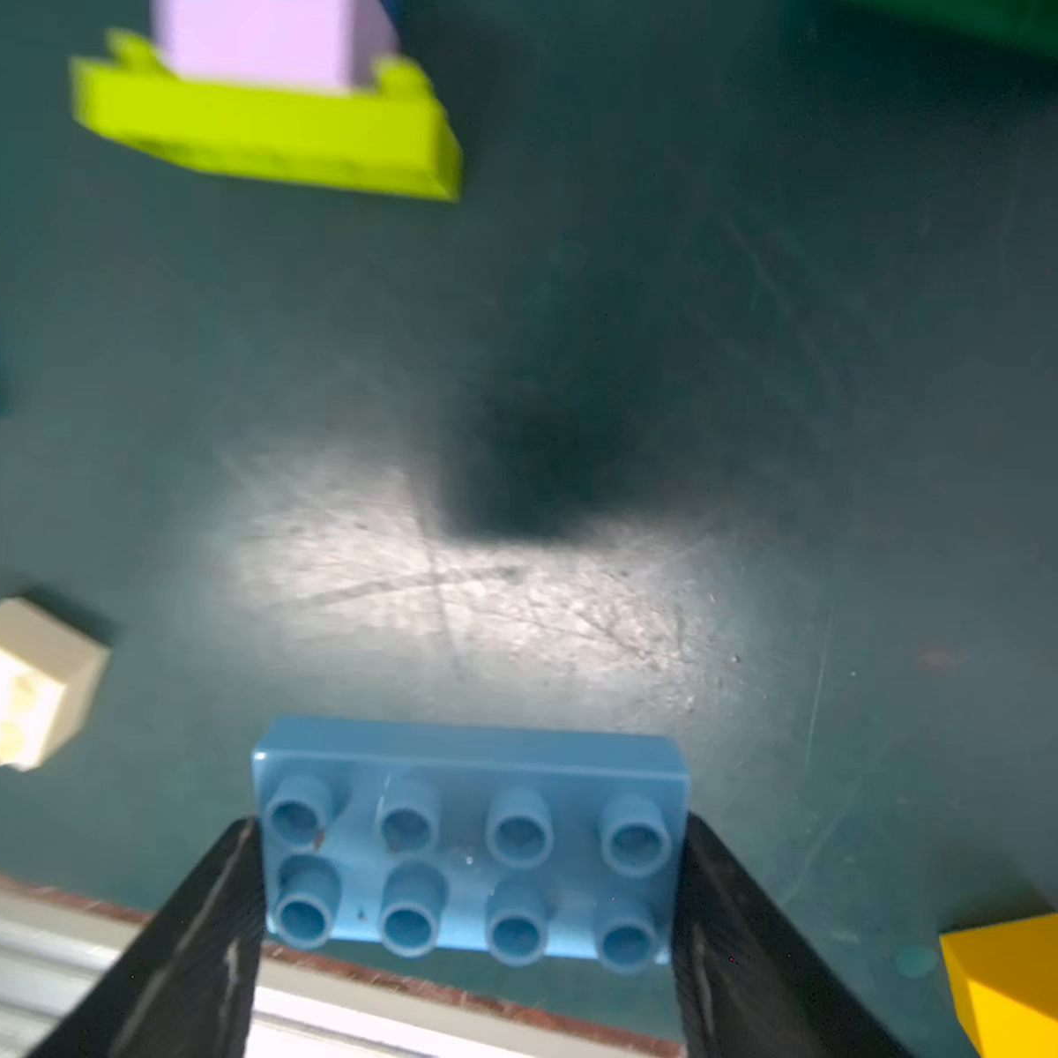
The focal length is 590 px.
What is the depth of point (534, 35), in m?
0.125
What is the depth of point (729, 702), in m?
0.162
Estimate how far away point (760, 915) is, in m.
0.067
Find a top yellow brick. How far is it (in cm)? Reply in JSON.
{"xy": [364, 141], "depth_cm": 10.4}
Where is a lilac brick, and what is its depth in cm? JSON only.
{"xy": [311, 46], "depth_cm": 10.1}
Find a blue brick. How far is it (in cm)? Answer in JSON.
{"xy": [481, 839], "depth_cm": 8.5}
